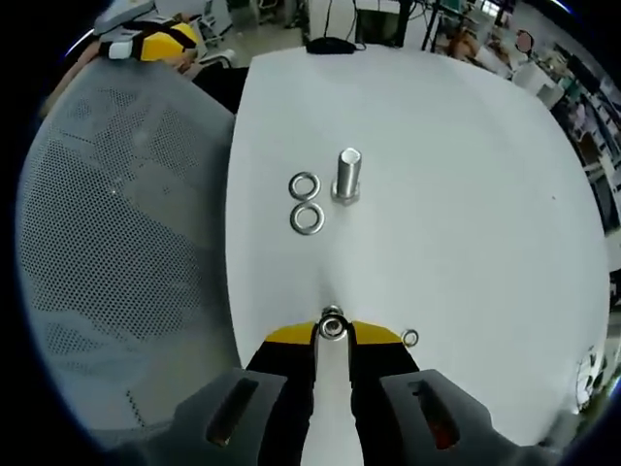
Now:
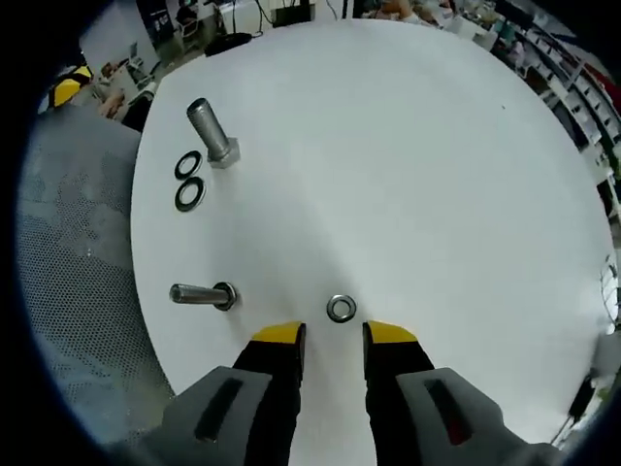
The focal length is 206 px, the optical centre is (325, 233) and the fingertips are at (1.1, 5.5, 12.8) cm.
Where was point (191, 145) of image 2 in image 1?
[305, 163]
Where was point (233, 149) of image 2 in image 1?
[356, 193]
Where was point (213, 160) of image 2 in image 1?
[338, 197]
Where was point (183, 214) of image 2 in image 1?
[298, 235]
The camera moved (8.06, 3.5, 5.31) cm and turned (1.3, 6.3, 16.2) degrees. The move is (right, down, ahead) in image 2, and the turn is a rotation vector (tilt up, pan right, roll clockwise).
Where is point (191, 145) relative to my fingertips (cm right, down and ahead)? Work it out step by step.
In image 1: (305, 163)
Lens distortion: too large to triangulate
Estimated depth ≈ 18.1 cm
Right of the camera ≈ -15.1 cm
Down from the camera ≈ -10.0 cm
Offset = (right, down, depth) − fingertips = (-15.1, -10.0, 18.1) − (1.1, 5.5, 12.8) = (-16.2, -15.5, 5.3) cm
Between the fingers? no
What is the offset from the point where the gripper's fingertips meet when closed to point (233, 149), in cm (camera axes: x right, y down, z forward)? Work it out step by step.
In image 1: (356, 193)
Lens distortion: too large to triangulate
Estimated depth ≈ 16.0 cm
Right of the camera ≈ -8.2 cm
Down from the camera ≈ -7.5 cm
Offset = (right, down, depth) − fingertips = (-8.2, -7.5, 16.0) − (1.1, 5.5, 12.8) = (-9.3, -13.0, 3.2) cm
Between the fingers? no
